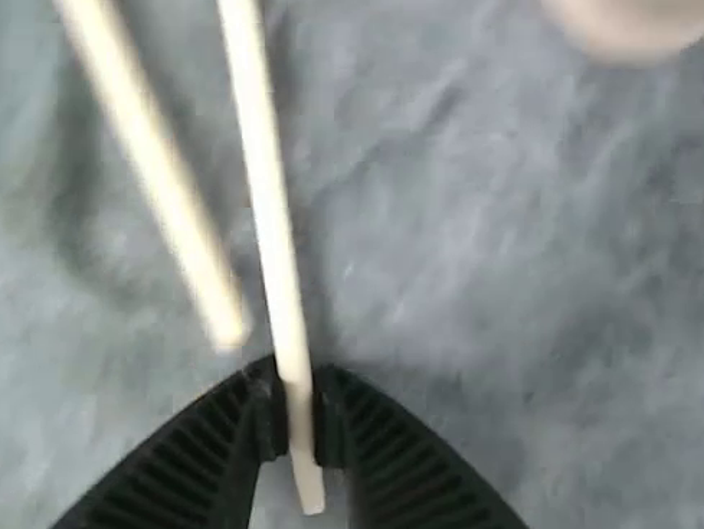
Input: The point at [190, 322] vs the point at [366, 526]: how much deeper into the scene is the first (cm)?
Output: roughly 3.2 cm
Input: Less than 6 cm from the camera: is that where the point at [241, 387] is? Answer yes or no.
Output: no
Input: Not the pixel distance, the real one: how far is the point at [533, 182] from the point at [62, 469] (cm)?
Output: roughly 10.5 cm
Input: Let me know the depth of the point at [125, 20]. Measure in cm.
Output: roughly 11.2 cm
Input: What depth does the camera see the point at [62, 469] at (cm)?
Output: roughly 12.3 cm
Input: Distance of the point at [125, 124] from the lens (cm)?
Output: roughly 11.1 cm
